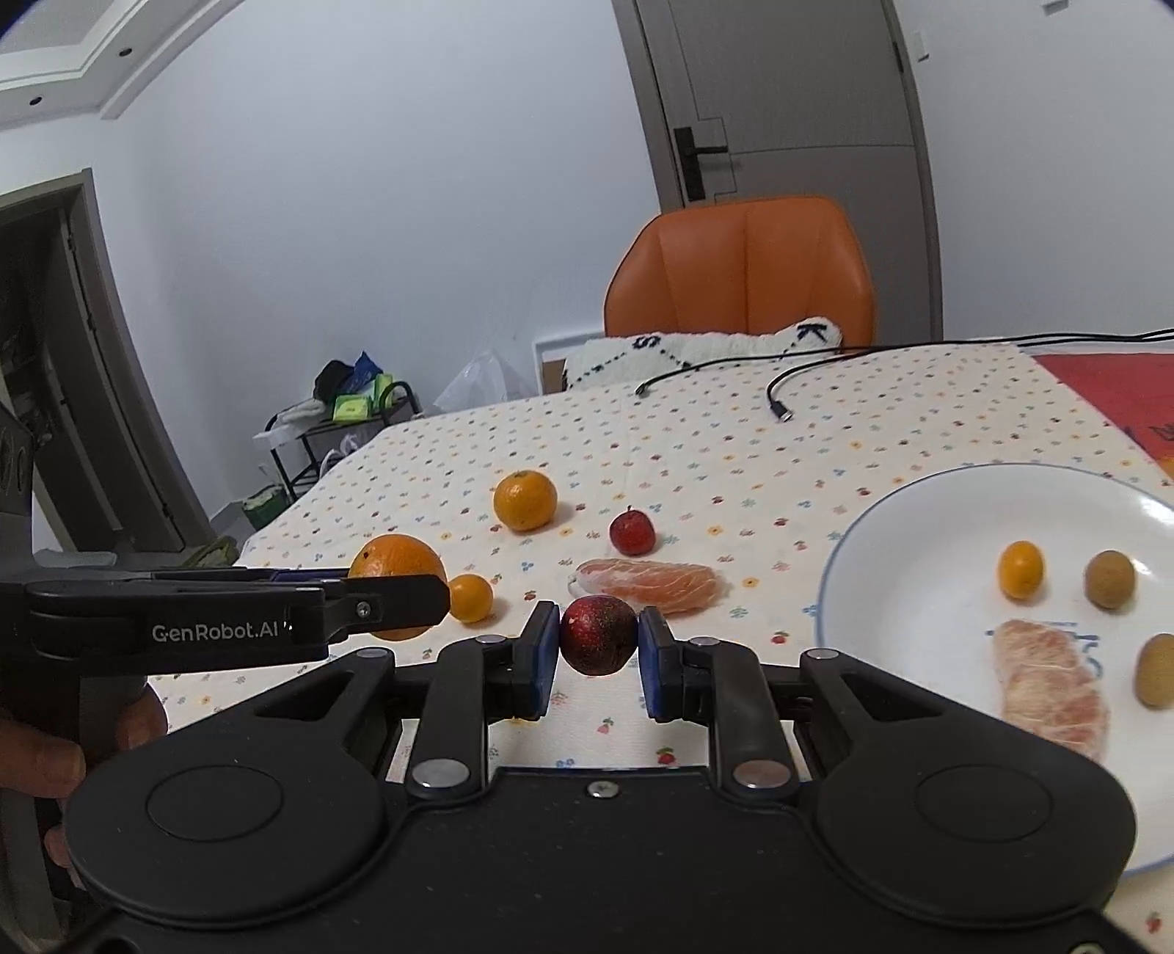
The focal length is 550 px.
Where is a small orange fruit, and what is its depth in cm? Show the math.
Position in the image: (523, 498)
Opposite edges: (493, 501), (556, 501)
Apparent size = 556 − 493 = 63 px
Actual size ≈ 3.9 cm
Depth = focal length × actual size / apparent size = 550 × 3.9 / 63 = 34.0 cm
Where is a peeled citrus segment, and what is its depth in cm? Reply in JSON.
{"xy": [674, 588], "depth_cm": 24.2}
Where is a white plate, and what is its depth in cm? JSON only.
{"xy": [910, 601], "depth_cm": 20.2}
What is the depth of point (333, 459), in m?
1.83
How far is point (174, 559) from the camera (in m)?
2.28
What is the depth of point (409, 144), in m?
1.50
